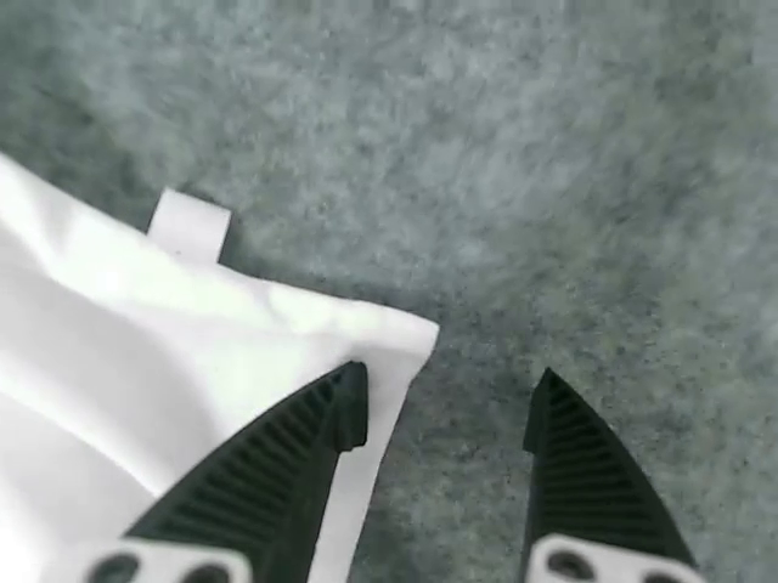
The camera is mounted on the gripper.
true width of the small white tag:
15 mm.
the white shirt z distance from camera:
113 mm.
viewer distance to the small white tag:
113 mm.
